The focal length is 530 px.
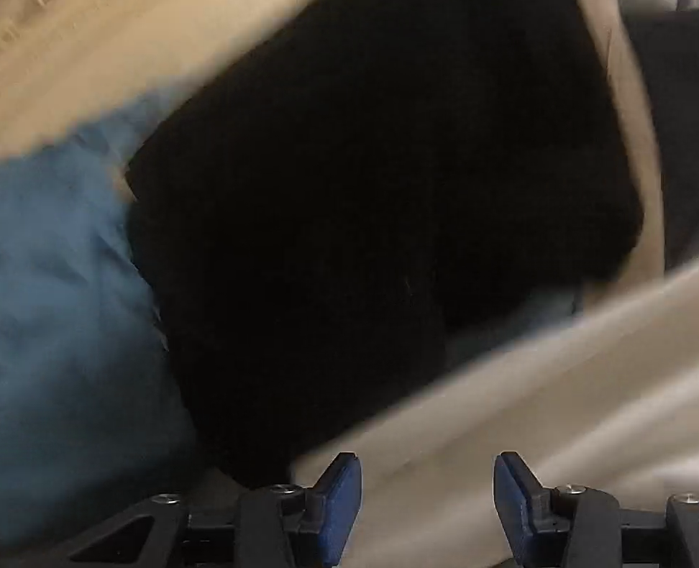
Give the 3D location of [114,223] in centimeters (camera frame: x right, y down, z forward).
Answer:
(-22.0, -5.9, 46.9)

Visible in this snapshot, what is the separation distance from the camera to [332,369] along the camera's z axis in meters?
0.27

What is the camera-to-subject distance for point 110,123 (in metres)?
0.68

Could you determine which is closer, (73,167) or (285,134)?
(285,134)

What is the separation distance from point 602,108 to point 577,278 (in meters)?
0.09

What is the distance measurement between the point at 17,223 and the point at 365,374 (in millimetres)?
456

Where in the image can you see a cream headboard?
(3, 11)

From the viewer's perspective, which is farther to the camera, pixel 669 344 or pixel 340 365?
pixel 340 365

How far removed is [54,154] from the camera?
66.3 centimetres

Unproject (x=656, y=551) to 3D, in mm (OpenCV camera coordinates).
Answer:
(51, 45, 73)

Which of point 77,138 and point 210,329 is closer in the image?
point 210,329

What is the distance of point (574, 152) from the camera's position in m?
0.24

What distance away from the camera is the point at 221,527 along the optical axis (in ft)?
0.28

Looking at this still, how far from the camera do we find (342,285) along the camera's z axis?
0.874 ft

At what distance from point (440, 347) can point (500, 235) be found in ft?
0.21

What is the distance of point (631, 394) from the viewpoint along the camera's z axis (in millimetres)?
184

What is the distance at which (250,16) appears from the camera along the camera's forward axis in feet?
3.10

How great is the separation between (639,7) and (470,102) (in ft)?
0.45
